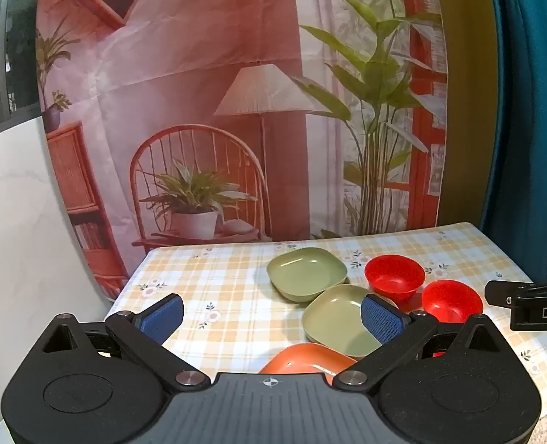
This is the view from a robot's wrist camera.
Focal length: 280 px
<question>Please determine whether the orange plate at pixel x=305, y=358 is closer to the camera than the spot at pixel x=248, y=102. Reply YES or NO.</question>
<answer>YES</answer>
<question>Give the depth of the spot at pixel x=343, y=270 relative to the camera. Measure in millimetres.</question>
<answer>About 544 mm</answer>
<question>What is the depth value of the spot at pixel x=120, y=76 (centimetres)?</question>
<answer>About 61.5 cm</answer>
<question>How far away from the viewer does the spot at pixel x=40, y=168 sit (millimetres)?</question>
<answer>About 785 mm</answer>
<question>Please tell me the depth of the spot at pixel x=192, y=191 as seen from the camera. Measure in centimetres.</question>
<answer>About 76.7 cm</answer>
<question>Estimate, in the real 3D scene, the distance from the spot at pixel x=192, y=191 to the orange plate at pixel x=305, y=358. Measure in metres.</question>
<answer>About 0.563 m</answer>
